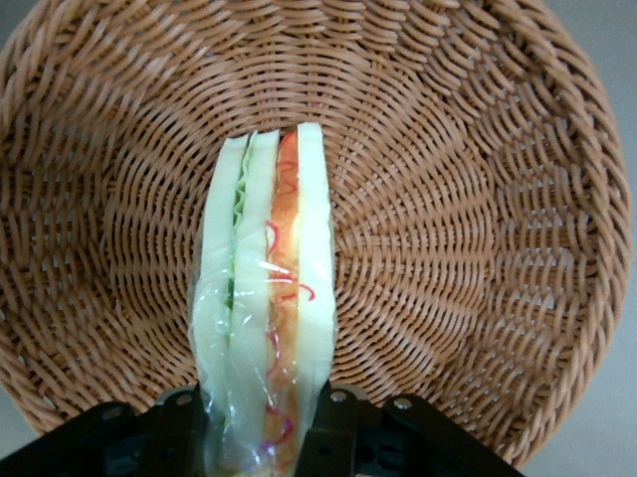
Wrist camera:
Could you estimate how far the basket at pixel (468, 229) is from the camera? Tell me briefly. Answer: Maybe 20.4 cm.
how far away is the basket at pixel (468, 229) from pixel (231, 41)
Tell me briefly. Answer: Just about 15.3 cm.
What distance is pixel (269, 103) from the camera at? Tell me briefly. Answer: Roughly 19.6 cm.
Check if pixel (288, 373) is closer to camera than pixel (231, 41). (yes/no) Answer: Yes.
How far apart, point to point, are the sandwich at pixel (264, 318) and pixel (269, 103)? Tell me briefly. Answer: ~11.8 cm
